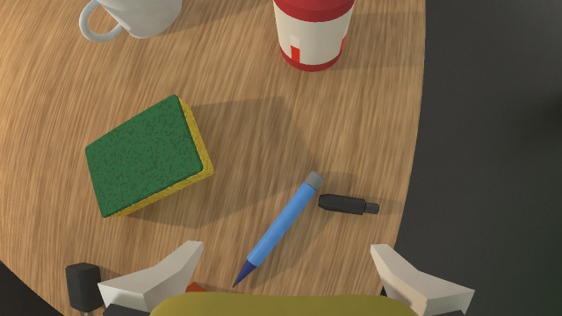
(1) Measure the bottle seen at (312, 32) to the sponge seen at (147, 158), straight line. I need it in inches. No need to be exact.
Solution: Around 7 inches.
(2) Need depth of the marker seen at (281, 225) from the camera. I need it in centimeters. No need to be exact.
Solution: Around 22 centimeters.
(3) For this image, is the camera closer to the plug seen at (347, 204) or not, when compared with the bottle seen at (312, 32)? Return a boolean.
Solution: False
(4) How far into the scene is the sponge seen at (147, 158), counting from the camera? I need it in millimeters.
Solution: Around 218 millimeters.
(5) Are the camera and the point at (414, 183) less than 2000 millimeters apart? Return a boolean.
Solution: True
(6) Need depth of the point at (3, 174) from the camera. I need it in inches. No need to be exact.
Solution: Around 11 inches.
